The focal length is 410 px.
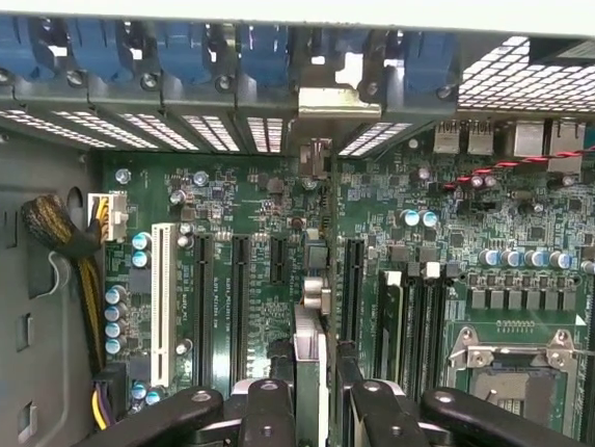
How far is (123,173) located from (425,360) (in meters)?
0.193

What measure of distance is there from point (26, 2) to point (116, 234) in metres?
0.147

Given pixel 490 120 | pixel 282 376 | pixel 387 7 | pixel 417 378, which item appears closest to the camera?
pixel 387 7

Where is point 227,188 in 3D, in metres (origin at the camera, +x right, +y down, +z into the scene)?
(-0.037, -0.018, 0.219)

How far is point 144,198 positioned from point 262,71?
0.446ft

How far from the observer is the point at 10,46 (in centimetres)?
9.6

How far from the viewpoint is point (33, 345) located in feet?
0.543

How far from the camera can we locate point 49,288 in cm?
17.4

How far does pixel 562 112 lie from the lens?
0.187 metres

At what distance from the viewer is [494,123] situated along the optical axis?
0.202 metres

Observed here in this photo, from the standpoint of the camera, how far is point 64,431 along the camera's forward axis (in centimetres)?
19.0

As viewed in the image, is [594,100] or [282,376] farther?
[594,100]

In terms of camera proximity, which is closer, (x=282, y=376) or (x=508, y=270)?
(x=282, y=376)

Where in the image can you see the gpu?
(309, 334)

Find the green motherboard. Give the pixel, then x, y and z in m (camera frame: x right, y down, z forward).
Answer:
(476, 220), at (0.098, -0.001, 0.226)

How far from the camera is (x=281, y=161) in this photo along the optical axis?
22.0 cm

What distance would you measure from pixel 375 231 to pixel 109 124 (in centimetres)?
14.1

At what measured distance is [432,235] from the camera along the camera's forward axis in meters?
0.225

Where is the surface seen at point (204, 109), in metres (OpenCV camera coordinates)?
(-0.027, -0.032, 0.117)
